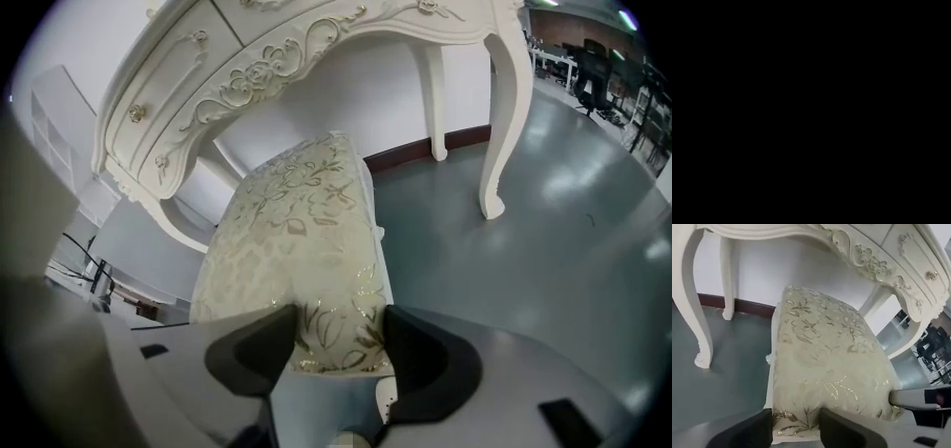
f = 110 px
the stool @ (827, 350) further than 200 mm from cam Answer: No.
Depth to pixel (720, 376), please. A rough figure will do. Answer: 402 mm.
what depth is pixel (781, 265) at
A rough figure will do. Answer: 607 mm.
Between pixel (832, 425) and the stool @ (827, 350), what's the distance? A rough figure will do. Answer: 77 mm.
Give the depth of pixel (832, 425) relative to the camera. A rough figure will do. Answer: 66 mm.
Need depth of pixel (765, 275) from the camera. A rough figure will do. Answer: 624 mm.
